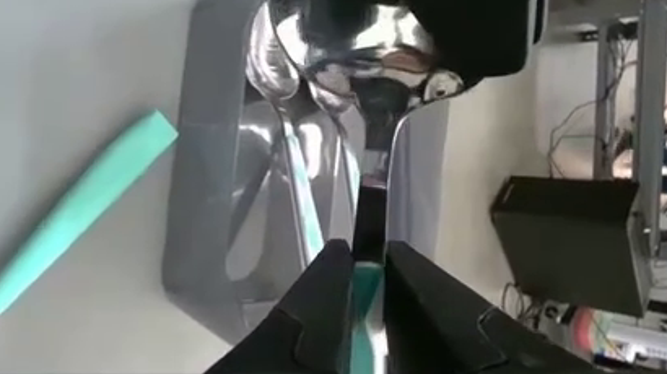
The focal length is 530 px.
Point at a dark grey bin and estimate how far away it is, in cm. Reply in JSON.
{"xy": [217, 134], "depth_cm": 24.8}
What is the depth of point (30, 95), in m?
0.22
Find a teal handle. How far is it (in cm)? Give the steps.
Position in the image: (77, 221)
Edge pixels: (61, 198), (88, 226)
Apparent size = sqrt((88 - 61)^2 + (226 - 198)^2) = 39 px
Actual size: about 1.6 cm
Distance = focal length * actual size / apparent size = 530 * 1.6 / 39 = 21.7 cm
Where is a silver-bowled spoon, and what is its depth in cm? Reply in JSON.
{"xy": [344, 52], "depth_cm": 10.1}
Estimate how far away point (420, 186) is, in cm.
33.2
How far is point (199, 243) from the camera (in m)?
0.25
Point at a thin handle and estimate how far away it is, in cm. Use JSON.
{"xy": [368, 251], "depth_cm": 10.5}
